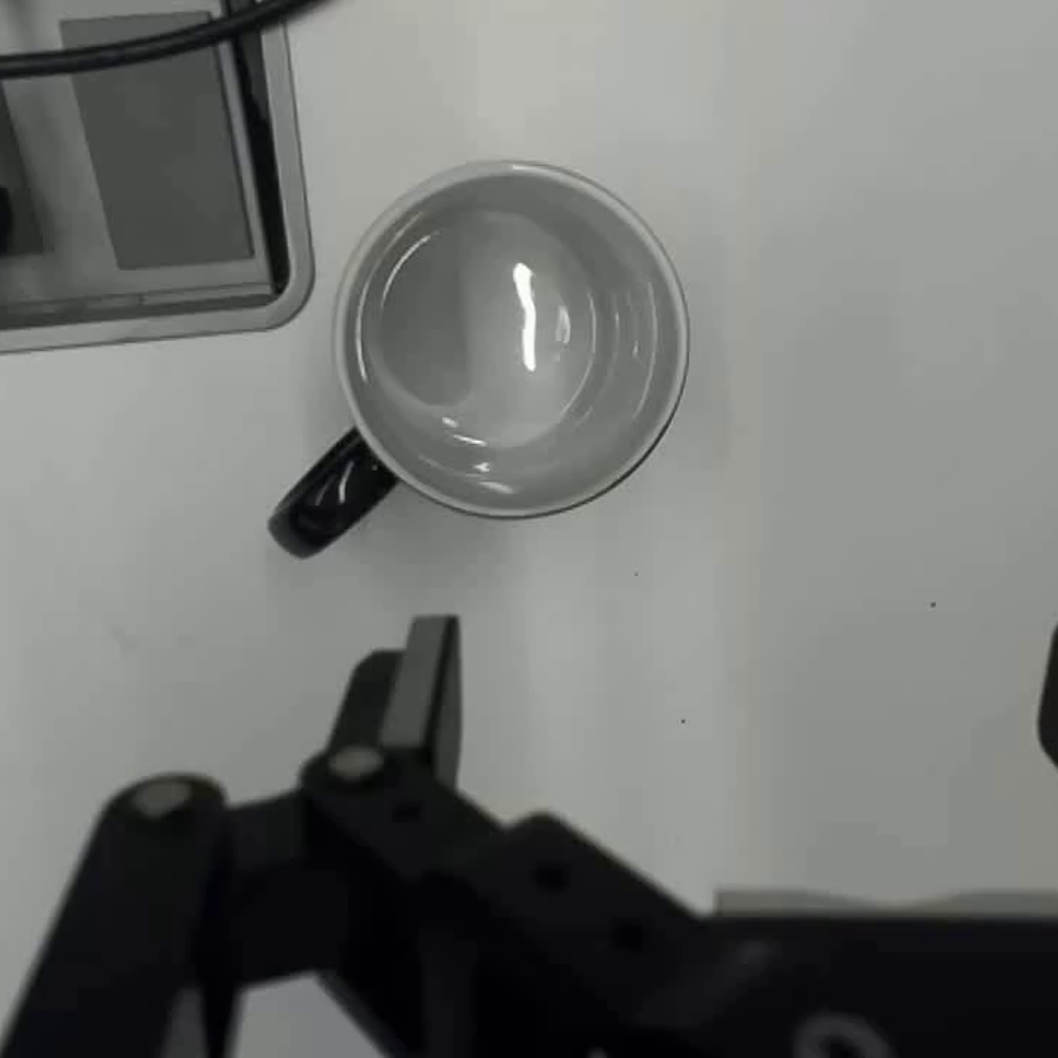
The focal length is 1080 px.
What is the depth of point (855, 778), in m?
0.379
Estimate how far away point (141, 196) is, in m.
0.328
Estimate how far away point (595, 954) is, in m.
0.083
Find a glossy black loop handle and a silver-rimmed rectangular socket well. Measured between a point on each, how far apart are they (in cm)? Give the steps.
Glossy black loop handle: at (331, 495), depth ≈ 25.8 cm
Silver-rimmed rectangular socket well: at (160, 177), depth ≈ 32.7 cm
Offset across the image ≈ 11.9 cm
Depth offset = 32.7 − 25.8 = 6.9 cm
Straight-line distance = √(offset across the image² + depth offset²) = √(11.9² + 6.9²) = 13.8 cm
